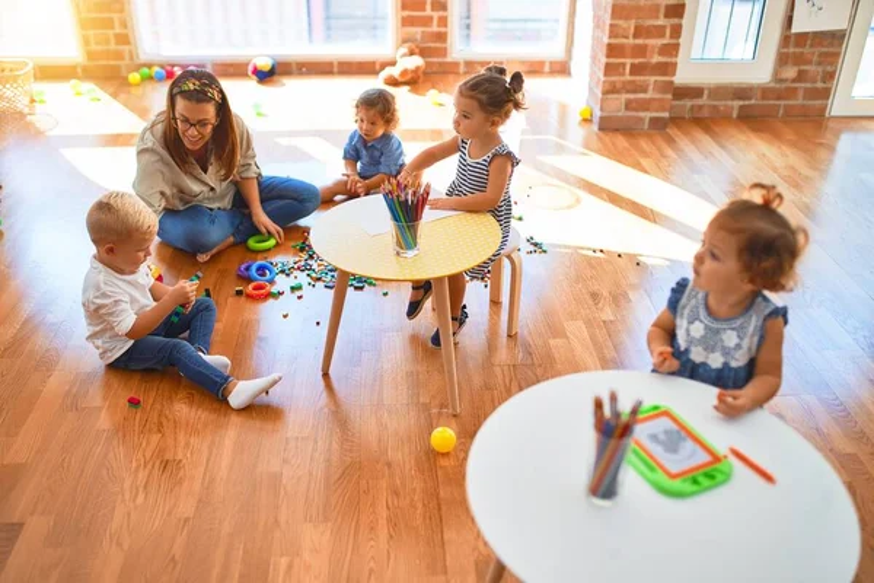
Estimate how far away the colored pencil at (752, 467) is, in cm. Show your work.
Edge pixels: (728, 447), (775, 483)
Actual size across the line of sight ≈ 8.8 cm
Size in the image = √((775 - 728)² + (483 - 447)²) = 59 px
Focal length ≈ 790 px
Distance = focal length · actual size / size in the image = 790 · 8.8 / 59 = 117.8 cm
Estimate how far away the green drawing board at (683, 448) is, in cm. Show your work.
Edge pixels: (640, 409), (727, 482)
Actual size across the line of sight ≈ 16.9 cm
Size in the image = √((727 - 640)² + (482 - 409)²) = 114 px
Distance = focal length · actual size / size in the image = 790 · 16.9 / 114 = 117.1 cm
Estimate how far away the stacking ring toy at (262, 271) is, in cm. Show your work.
Edge pixels: (248, 272), (276, 272)
Actual size across the line of sight ≈ 9.5 cm
Size in the image = 276 - 248 = 28 px
Distance = focal length · actual size / size in the image = 790 · 9.5 / 28 = 268.0 cm
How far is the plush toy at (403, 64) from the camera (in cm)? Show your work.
Edge pixels: (379, 73), (423, 73)
Actual size across the line of sight ≈ 25.3 cm
Size in the image = 423 - 379 = 44 px
Distance = focal length · actual size / size in the image = 790 · 25.3 / 44 = 454.2 cm
